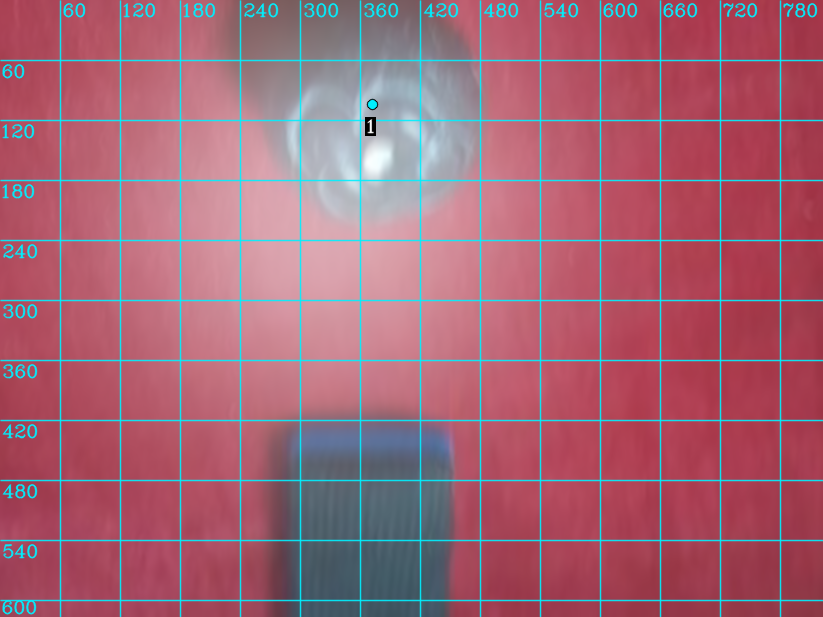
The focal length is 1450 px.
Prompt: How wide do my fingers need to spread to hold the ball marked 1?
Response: approximately 5.6 centimetres

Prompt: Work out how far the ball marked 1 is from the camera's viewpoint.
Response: approximately 36.0 centimetres

